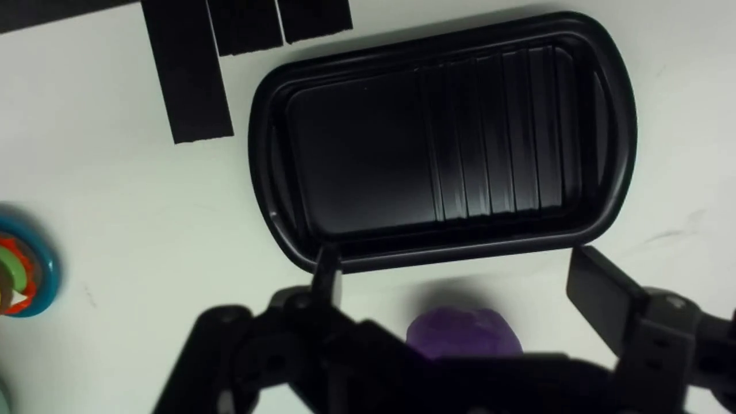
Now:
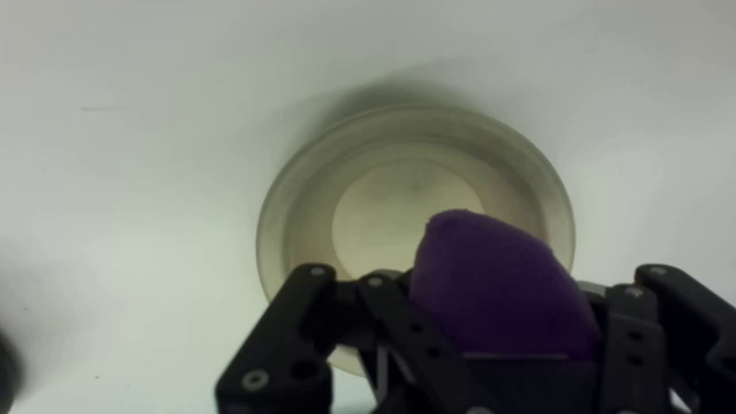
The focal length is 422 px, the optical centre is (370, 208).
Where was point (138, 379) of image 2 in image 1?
out of view
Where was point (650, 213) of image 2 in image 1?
out of view
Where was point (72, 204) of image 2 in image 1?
out of view
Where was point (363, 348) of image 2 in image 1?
on the gripper
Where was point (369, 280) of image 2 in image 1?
on the gripper
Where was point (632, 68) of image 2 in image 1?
out of view
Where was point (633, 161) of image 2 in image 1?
out of view
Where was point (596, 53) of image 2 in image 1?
out of view
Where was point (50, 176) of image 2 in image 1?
out of view
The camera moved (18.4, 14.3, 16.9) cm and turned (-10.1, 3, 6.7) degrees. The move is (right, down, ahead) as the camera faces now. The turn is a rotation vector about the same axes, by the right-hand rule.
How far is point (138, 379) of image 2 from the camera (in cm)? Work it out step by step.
Same point in image 1: out of view, so can't triangulate
Estimated depth ~ 30.0 cm
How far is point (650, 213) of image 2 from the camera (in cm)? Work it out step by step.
Same point in image 1: out of view, so can't triangulate
Estimated depth ~ 24.2 cm
